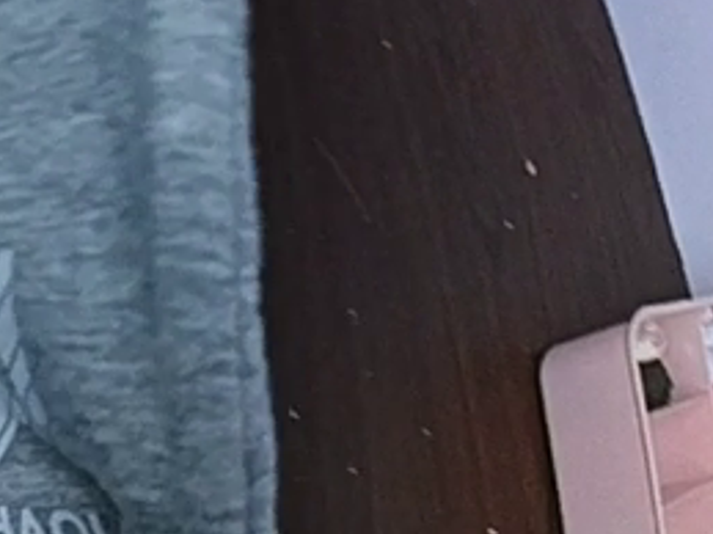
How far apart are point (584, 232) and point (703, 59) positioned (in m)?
0.201

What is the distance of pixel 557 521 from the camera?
1.914 feet

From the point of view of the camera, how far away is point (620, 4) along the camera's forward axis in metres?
0.789

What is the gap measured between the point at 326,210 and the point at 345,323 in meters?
0.064

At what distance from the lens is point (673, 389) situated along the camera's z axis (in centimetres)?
62.4

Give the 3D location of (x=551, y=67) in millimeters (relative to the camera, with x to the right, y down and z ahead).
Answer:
(152, -149, 699)

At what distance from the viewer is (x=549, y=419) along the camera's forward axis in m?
0.586

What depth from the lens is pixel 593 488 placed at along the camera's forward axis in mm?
558

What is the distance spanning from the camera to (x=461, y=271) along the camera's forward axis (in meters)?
0.576

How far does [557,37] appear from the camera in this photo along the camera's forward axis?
717mm

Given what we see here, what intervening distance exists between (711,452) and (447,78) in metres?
0.316

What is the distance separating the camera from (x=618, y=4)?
0.792 meters

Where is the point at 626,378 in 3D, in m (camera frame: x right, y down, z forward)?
(0.158, 0.068, 0.535)

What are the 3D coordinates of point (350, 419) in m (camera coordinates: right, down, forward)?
(-0.002, 0.081, 0.496)

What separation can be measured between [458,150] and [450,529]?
0.239 m

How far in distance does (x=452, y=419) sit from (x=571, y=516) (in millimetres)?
110

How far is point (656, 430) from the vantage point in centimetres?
62.6
